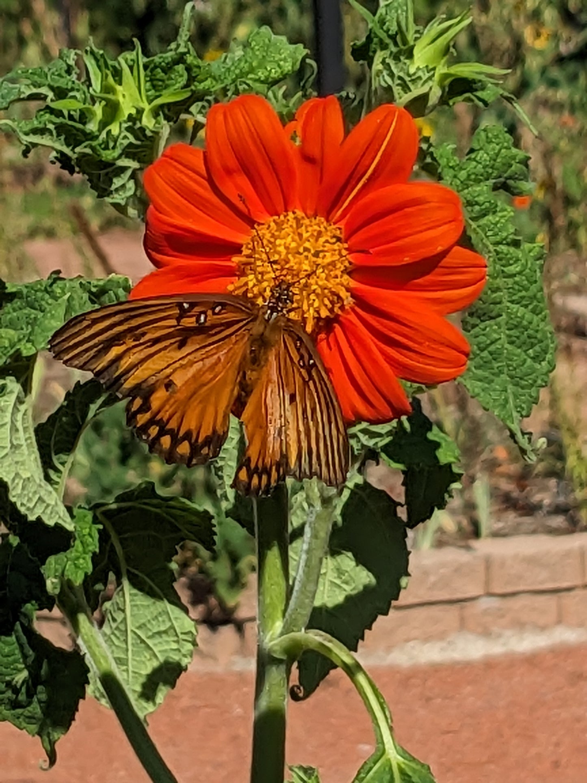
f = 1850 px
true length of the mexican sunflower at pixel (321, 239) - 0.074 meters.
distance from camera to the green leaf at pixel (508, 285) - 0.410 meters.
